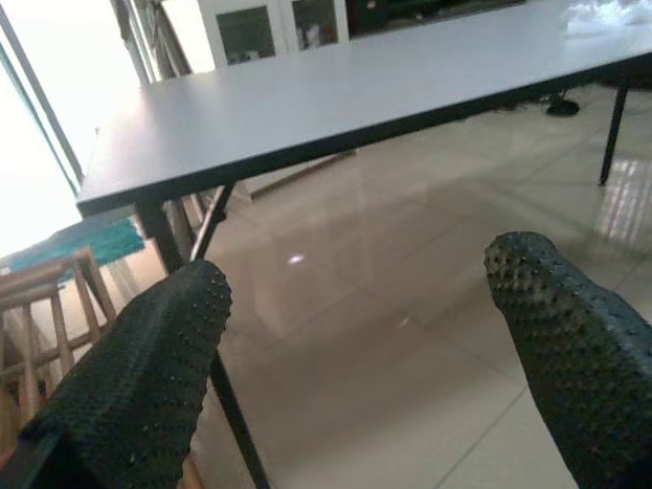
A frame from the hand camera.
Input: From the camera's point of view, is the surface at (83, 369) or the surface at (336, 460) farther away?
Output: the surface at (336, 460)
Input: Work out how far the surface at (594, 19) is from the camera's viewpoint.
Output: 749 millimetres
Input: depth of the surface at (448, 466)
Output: 782 millimetres
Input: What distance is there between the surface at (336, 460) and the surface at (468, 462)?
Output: 245 millimetres
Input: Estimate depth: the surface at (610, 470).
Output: 61 millimetres
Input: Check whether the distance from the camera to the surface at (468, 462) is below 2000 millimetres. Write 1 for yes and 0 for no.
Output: 1
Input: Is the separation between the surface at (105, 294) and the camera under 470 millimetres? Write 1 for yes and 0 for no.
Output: 0
